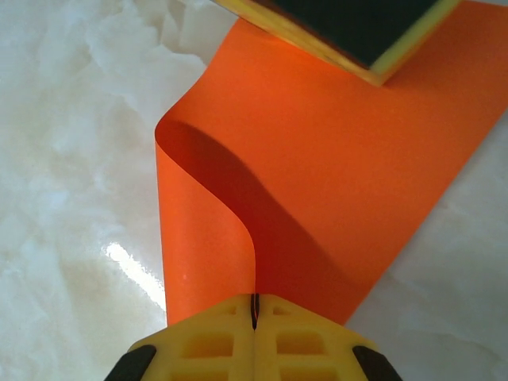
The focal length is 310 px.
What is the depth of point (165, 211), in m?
0.117
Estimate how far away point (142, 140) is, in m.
0.130
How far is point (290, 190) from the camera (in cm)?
11.1
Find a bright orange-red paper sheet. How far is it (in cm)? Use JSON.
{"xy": [307, 167], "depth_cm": 11.0}
